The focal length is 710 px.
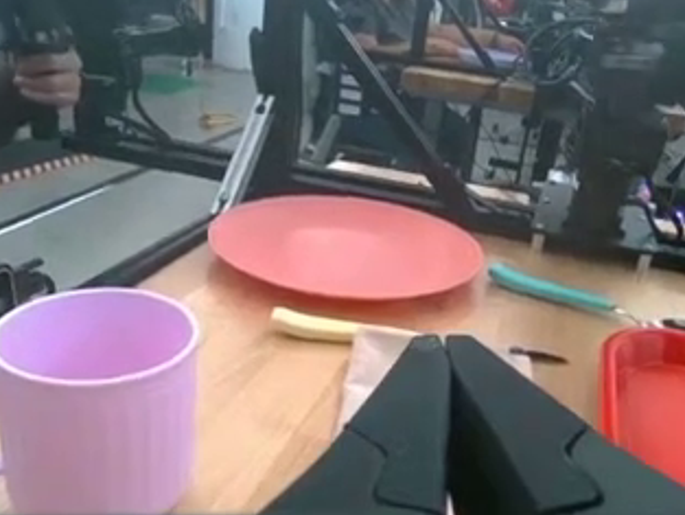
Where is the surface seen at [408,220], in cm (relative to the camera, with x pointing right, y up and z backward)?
(6.7, 3.8, -72.2)

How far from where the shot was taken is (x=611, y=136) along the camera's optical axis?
68.3 cm

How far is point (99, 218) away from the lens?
2.864 meters

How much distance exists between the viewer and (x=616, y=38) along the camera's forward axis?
548 mm

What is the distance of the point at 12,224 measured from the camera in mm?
2736

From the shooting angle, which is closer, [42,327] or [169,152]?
[42,327]

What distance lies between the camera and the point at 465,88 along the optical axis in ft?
6.100

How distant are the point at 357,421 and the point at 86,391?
22.8 cm

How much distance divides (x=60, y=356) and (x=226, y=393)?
0.117 metres

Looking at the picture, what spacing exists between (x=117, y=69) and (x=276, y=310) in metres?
0.446

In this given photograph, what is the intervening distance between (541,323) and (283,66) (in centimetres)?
40.0

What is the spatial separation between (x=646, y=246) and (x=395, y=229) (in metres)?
0.257

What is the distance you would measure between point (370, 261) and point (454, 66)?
1497mm

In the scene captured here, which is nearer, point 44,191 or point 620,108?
point 620,108

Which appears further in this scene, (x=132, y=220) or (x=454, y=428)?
(x=132, y=220)

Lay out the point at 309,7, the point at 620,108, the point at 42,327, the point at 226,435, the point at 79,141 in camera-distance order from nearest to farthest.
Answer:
1. the point at 42,327
2. the point at 226,435
3. the point at 620,108
4. the point at 309,7
5. the point at 79,141

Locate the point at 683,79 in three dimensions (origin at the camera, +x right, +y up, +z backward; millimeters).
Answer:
(257, 133, -522)

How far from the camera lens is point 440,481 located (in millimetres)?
64

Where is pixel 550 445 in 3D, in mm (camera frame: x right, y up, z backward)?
(21, -19, -69)

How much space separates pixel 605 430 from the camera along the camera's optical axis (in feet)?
1.321

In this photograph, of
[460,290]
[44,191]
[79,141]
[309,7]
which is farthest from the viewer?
[44,191]

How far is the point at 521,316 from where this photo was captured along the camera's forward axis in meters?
0.576

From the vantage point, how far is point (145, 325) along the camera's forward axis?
1.158ft
